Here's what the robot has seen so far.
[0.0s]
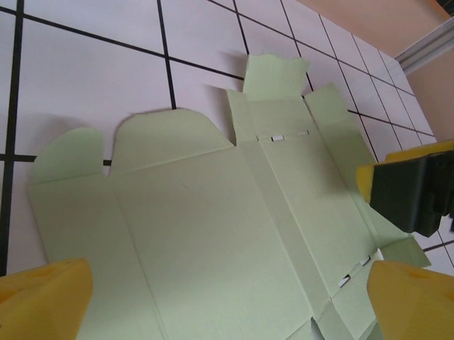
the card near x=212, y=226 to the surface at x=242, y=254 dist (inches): 1.2
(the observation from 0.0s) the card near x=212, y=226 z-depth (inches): 7.7
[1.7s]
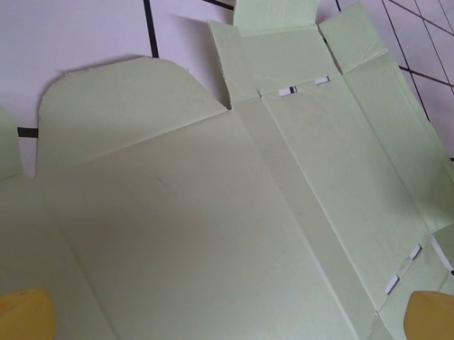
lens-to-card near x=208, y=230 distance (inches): 6.5
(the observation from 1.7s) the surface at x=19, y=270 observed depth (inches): 4.6
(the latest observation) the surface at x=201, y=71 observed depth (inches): 7.9
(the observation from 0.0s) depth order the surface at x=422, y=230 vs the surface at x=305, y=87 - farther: surface at x=305, y=87
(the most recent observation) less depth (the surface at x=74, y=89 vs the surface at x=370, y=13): surface at x=74, y=89
